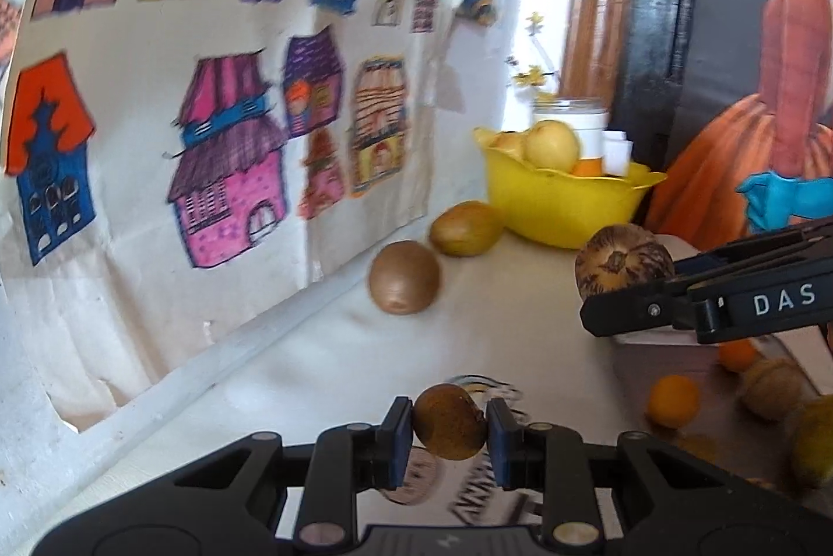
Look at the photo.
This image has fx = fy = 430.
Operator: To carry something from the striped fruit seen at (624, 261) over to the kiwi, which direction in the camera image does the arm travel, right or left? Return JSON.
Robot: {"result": "left"}
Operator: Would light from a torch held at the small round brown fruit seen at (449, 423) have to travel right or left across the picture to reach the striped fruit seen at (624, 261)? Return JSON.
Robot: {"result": "right"}
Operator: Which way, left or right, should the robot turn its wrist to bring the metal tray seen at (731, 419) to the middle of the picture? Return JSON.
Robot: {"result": "right"}
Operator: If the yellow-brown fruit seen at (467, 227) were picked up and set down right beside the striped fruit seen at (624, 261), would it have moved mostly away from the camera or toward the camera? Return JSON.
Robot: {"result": "toward the camera"}
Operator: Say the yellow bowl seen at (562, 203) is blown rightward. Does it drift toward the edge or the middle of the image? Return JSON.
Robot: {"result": "the edge"}
